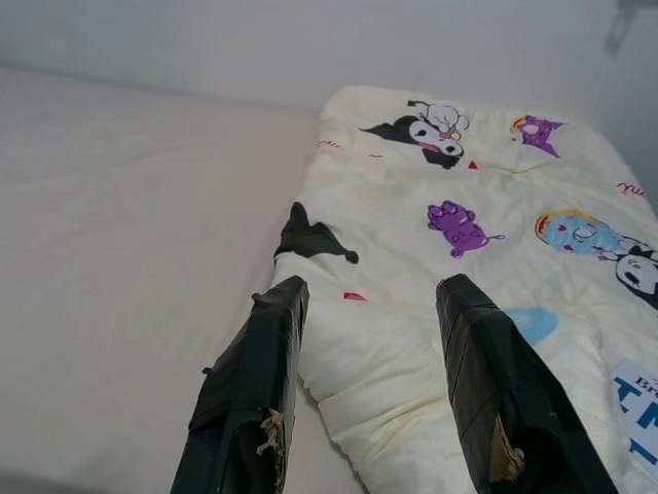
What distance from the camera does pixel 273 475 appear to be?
67mm

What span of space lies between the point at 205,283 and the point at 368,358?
0.894ft

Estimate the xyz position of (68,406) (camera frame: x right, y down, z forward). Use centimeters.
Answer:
(-26.3, 16.5, 41.9)

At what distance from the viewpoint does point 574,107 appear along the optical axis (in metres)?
0.912

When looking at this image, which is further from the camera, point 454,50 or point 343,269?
point 454,50

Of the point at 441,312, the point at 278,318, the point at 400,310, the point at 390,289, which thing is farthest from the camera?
the point at 390,289

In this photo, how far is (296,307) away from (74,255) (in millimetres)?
599

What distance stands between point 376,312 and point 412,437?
11.7 cm

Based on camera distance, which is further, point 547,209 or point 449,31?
point 449,31

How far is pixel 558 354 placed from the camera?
329mm

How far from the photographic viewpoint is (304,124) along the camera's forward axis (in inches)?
37.67

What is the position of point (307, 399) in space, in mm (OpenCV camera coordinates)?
(-22, 164, 436)

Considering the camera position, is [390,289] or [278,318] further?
[390,289]

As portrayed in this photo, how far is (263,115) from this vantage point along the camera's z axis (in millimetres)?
978

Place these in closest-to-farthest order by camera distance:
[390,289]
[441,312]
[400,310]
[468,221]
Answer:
1. [441,312]
2. [400,310]
3. [390,289]
4. [468,221]

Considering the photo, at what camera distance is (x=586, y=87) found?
0.888 m

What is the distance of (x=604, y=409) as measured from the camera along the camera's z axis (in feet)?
0.981

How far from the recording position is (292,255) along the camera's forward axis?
537 mm

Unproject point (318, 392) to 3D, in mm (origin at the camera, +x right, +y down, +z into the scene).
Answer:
(-10, 141, 390)

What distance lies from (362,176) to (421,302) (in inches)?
10.19

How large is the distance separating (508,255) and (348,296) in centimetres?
25.6

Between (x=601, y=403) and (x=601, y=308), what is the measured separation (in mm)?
269

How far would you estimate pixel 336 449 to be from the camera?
0.396m
